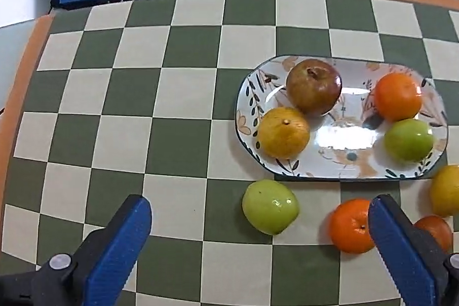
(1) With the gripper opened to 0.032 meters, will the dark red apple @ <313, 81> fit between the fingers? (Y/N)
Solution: N
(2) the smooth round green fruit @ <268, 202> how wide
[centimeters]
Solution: Around 5.9 centimeters
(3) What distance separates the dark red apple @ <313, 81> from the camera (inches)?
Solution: Around 13.3 inches
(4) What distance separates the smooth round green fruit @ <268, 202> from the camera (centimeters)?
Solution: Around 30.5 centimeters
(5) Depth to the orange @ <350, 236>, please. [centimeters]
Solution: Around 29.4 centimeters
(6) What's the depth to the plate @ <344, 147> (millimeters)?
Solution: Around 367 millimeters
